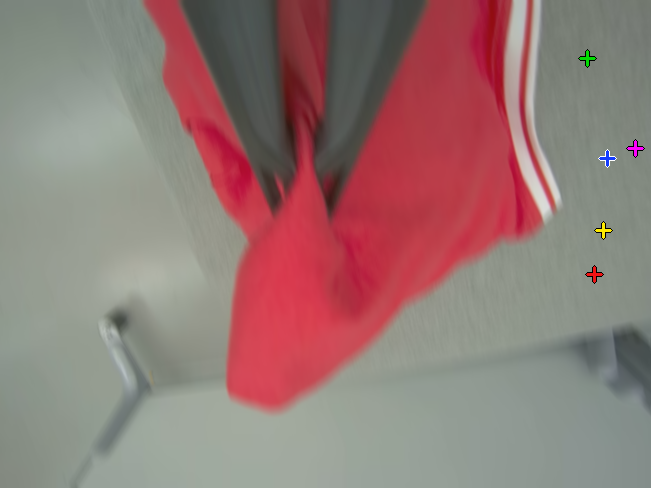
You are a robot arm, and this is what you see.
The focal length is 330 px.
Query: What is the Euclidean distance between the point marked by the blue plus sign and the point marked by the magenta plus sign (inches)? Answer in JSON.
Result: {"estimate_in": 0.7}
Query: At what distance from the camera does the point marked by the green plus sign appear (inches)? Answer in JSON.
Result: {"estimate_in": 7.9}
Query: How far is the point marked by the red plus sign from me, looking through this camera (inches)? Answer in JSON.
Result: {"estimate_in": 9.9}
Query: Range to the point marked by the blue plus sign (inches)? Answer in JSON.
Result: {"estimate_in": 8.8}
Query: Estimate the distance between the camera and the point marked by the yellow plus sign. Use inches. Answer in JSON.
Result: {"estimate_in": 9.5}
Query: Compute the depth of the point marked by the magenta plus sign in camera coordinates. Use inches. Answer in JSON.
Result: {"estimate_in": 8.6}
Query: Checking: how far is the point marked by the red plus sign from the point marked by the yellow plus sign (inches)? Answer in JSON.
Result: {"estimate_in": 1.4}
